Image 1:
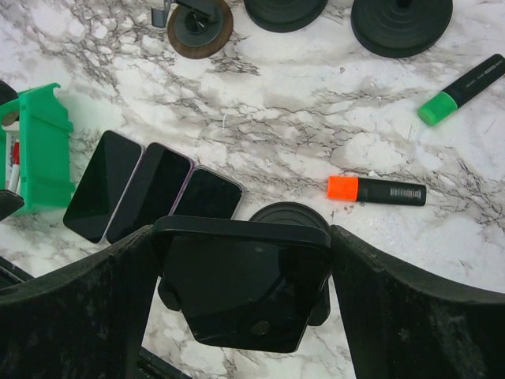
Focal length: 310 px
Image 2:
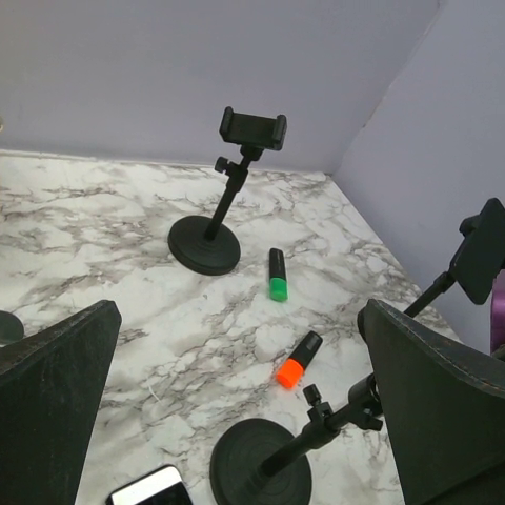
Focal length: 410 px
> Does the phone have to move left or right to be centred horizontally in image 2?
right
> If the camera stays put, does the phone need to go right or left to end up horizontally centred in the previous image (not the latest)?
right
